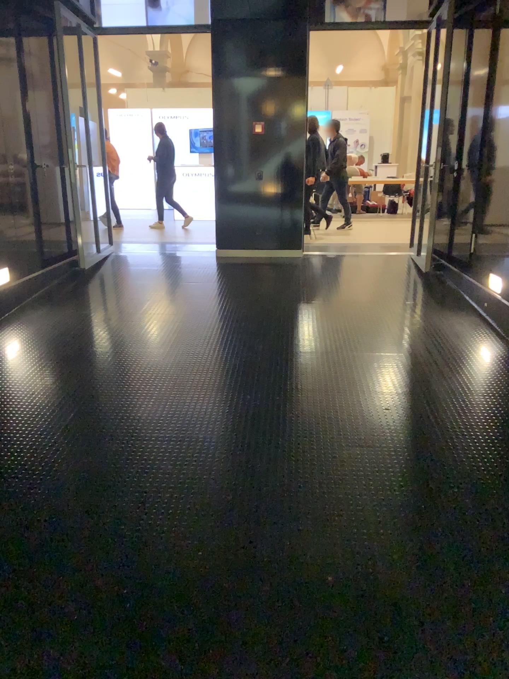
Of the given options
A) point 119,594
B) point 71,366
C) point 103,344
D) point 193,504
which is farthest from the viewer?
point 103,344

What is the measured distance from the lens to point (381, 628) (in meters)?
1.79

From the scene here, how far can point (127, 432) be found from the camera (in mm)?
2955

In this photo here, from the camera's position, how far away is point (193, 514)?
2330mm

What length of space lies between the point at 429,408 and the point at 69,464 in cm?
194

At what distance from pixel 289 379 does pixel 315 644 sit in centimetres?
193

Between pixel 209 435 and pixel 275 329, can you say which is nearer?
pixel 209 435

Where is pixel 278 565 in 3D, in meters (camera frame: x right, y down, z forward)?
(0.08, 0.83, 2.06)

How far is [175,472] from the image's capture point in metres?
2.62

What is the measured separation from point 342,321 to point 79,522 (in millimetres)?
2795

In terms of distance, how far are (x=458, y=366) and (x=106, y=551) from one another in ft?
8.33

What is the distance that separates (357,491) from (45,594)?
131cm

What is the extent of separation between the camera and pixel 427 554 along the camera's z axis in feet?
6.88

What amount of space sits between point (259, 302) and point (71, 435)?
2428 mm

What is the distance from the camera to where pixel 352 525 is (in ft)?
7.43

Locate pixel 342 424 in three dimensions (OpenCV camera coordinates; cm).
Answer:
(46, 46, 301)

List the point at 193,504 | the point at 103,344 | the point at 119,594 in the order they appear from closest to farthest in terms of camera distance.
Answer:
the point at 119,594, the point at 193,504, the point at 103,344

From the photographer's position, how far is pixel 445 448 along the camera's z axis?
2.79 m

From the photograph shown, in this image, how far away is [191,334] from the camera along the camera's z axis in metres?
4.32

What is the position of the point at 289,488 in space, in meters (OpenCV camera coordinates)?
(0.15, 0.67, 2.50)

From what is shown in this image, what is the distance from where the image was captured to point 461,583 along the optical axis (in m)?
1.96

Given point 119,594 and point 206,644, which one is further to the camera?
point 119,594

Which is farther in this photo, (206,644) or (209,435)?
(209,435)
